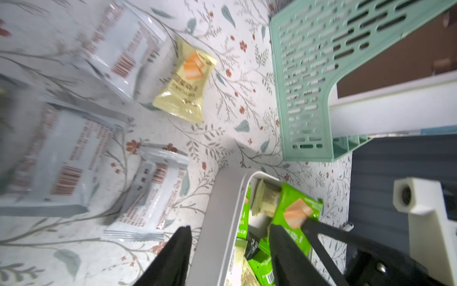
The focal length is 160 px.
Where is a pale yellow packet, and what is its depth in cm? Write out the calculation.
Location: (180, 98)
Opposite edges: (176, 115), (201, 50)
Span in the image = √((201 - 176)² + (115 - 50)²) = 70 px
Physical span ≈ 8.2 cm
Depth = focal length · physical span / span in the image = 160 · 8.2 / 70 = 18.7 cm
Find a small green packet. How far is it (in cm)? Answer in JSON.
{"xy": [260, 262], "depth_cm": 21.3}
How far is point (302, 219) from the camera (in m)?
0.192
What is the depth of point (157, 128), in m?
0.175
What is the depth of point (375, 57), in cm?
20.5
